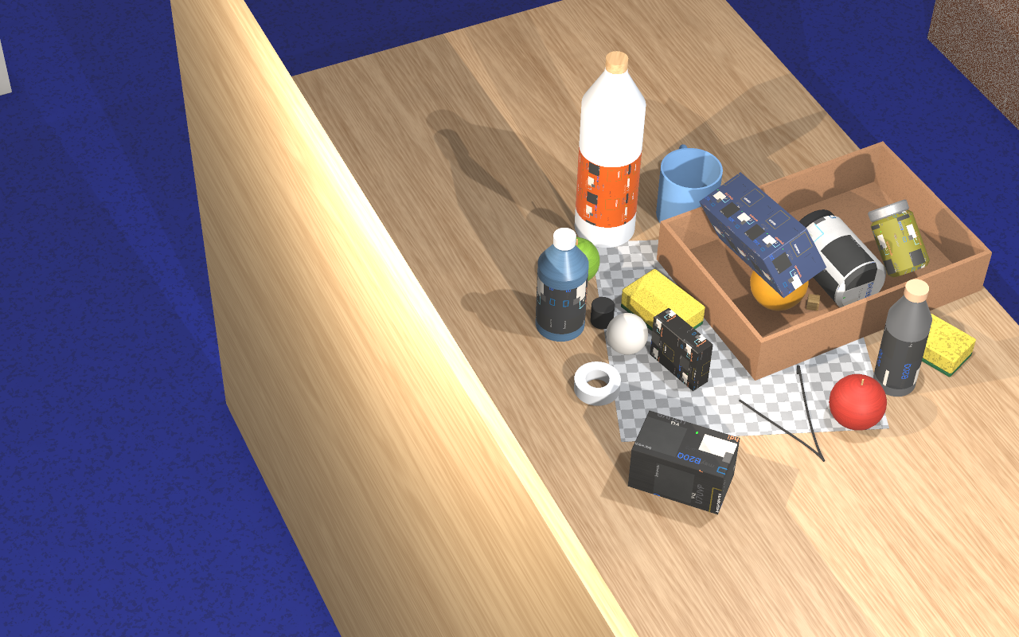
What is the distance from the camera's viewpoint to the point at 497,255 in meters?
2.72

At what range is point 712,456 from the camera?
2371 millimetres

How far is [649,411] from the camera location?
2421mm

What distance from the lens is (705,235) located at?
8.936 ft

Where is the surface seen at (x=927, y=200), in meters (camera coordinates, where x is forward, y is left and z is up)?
(2.723, -0.599, 0.169)

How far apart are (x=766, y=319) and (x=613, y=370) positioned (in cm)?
24.5

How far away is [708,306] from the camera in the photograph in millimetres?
2615

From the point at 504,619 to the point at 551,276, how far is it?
0.55 metres

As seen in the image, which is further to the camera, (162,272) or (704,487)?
(162,272)

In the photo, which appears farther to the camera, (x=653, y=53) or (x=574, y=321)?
(x=653, y=53)

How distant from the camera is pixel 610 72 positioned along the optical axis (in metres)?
2.54

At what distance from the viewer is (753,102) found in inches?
116.59

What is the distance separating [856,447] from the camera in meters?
2.48

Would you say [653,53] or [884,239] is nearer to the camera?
[884,239]

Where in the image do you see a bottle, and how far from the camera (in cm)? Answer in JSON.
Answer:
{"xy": [561, 288], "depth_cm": 252.9}

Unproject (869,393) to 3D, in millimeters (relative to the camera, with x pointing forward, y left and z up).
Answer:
(2459, -466, -97)

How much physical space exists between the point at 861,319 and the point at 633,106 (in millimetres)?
426

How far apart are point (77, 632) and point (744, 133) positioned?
1349 millimetres
